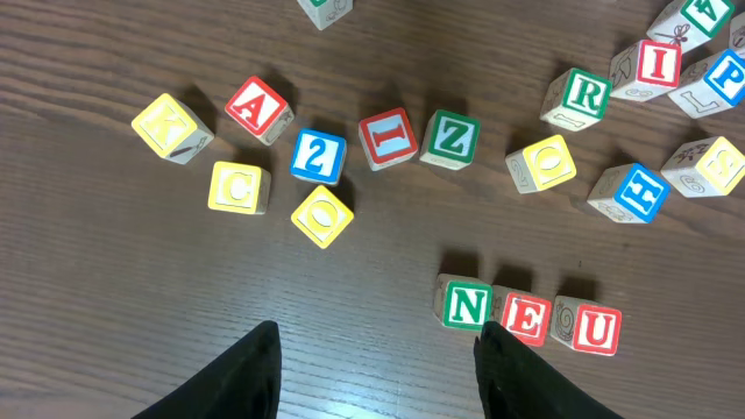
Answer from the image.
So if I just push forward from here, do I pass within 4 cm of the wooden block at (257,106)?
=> No.
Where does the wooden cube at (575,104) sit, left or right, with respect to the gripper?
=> Right.
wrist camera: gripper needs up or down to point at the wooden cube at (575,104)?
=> I'd say up.
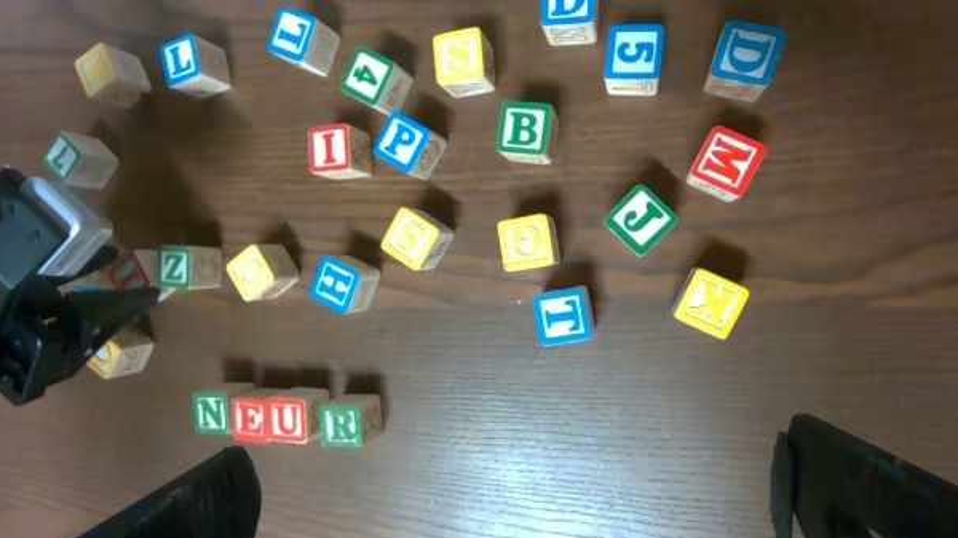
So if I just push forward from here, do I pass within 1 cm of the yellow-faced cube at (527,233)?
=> No.
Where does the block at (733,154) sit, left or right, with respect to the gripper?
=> Right.
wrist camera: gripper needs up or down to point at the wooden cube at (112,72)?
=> I'd say up.
